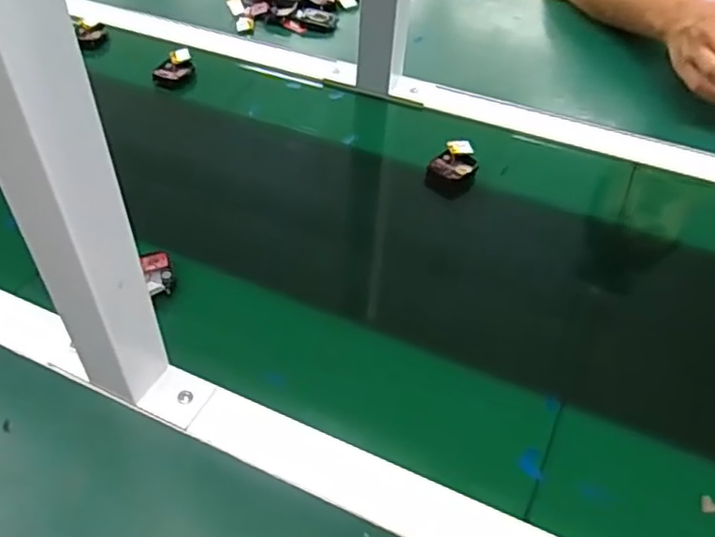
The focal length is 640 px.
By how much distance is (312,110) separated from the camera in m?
0.703

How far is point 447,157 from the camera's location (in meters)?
0.615

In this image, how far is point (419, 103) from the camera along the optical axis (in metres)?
0.695

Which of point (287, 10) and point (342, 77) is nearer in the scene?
point (342, 77)

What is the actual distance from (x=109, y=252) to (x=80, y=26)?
53.7 cm

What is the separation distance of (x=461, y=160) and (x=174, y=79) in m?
0.332

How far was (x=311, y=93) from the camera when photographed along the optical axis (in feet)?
2.339

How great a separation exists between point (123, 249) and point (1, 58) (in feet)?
0.414

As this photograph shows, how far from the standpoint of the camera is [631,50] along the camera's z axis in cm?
80.1

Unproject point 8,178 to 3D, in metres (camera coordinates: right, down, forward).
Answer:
(-0.166, -0.042, 0.295)

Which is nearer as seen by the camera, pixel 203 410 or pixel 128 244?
pixel 128 244

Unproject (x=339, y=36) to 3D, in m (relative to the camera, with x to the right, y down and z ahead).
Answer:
(-0.025, -0.278, 0.795)

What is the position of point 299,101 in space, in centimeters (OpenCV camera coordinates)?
(-6.5, -17.9, 70.6)

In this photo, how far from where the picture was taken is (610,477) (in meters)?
0.403

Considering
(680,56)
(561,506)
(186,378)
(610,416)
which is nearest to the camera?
(561,506)

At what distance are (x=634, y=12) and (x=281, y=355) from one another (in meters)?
0.577

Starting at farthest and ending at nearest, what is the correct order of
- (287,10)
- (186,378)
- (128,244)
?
(287,10) > (186,378) > (128,244)

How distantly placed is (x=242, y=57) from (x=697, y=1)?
0.474 meters

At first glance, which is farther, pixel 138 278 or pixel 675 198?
pixel 675 198

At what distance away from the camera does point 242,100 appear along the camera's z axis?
27.42 inches

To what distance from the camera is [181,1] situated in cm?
242.3

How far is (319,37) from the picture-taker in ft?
2.614

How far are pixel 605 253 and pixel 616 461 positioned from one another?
83.1cm
